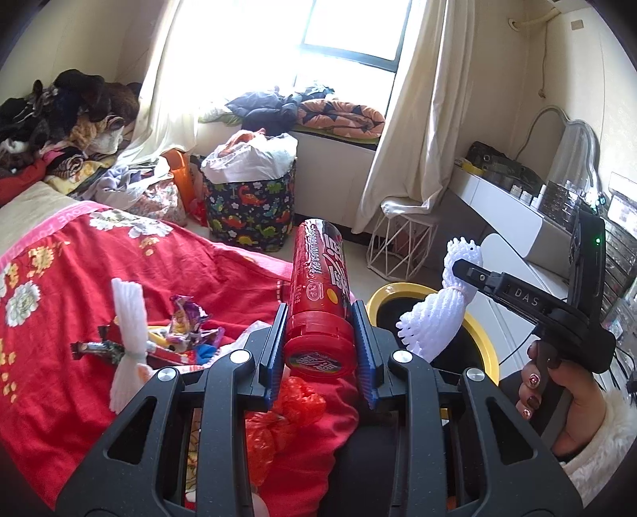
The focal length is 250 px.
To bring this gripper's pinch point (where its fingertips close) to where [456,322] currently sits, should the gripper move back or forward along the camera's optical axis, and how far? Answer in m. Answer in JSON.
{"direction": "forward", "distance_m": 0.046}

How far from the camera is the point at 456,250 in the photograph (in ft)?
0.74

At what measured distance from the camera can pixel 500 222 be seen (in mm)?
685

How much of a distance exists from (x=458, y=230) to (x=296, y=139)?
1.14 metres

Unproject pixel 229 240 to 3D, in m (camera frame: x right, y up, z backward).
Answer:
(-0.496, 0.071, -1.309)

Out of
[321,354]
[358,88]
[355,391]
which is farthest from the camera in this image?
[358,88]

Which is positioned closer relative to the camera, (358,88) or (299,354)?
(299,354)

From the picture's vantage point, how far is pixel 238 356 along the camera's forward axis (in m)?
0.08

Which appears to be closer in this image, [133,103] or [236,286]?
[236,286]

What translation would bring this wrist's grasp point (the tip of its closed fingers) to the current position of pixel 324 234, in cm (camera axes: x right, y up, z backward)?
(0.4, 4.6, -1.8)

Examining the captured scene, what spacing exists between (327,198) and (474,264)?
4.590 feet

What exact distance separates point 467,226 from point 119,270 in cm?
167.1

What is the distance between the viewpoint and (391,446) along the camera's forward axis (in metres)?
0.22

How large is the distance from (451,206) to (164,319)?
1.50 m

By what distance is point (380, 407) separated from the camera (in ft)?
0.21

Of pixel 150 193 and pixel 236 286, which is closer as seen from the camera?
pixel 236 286

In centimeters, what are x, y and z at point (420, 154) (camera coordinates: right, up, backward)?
(54.3, 52.4, -115.3)

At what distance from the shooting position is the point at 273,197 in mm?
1178

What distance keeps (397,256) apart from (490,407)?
1.57 meters

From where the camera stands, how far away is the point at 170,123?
127.2 centimetres

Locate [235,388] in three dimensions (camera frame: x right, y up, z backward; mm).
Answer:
(-25, -41, -63)

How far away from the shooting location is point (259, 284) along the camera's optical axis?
37.9 cm

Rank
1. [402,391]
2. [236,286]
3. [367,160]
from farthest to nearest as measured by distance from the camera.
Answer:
1. [367,160]
2. [236,286]
3. [402,391]

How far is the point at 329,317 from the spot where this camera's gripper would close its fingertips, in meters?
0.03

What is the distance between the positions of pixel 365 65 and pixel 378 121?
90.0cm

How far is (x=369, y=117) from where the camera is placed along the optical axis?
1274 millimetres

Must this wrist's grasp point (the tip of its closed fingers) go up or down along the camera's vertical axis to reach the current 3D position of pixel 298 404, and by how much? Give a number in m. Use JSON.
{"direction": "down", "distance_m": 0.106}
